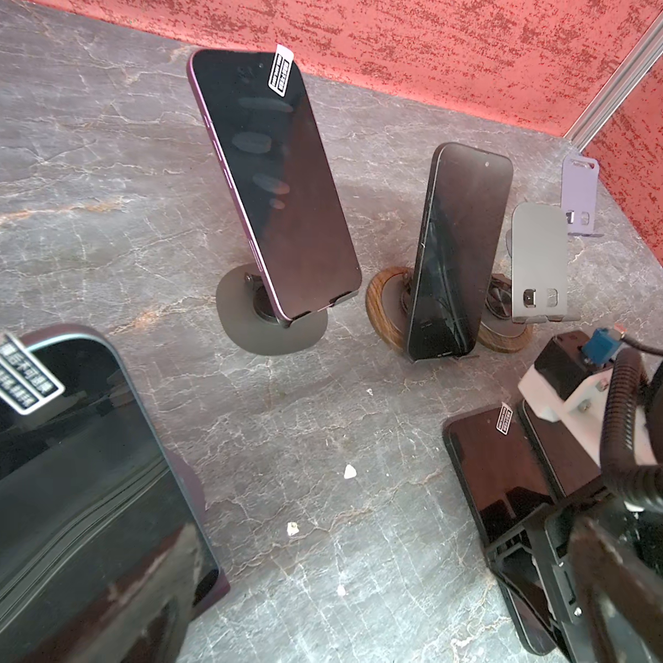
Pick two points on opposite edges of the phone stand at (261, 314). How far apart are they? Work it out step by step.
Actual size: about 8.3 cm
Endpoints: (218, 286), (310, 346)
Size in pixels = sqrt((310 - 218)^2 + (346 - 286)^2) = 110 px
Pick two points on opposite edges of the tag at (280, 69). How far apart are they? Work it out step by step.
Actual size: about 2.8 cm
Endpoints: (275, 91), (286, 47)
Size in pixels = sqrt((286 - 275)^2 + (91 - 47)^2) = 45 px
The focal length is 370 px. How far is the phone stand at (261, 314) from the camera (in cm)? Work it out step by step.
Distance from the camera = focal length * actual size / size in pixels = 370 * 8.3 / 110 = 27.9 cm
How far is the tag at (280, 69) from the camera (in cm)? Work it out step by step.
Distance from the camera = focal length * actual size / size in pixels = 370 * 2.8 / 45 = 23.0 cm
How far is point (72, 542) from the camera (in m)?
0.120
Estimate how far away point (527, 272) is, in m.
0.326
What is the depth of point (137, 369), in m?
0.236
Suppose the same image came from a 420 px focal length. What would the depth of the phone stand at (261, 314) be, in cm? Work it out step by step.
Distance from the camera = focal length * actual size / size in pixels = 420 * 8.3 / 110 = 31.7 cm
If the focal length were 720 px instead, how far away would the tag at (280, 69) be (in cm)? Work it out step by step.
Distance from the camera = focal length * actual size / size in pixels = 720 * 2.8 / 45 = 44.8 cm
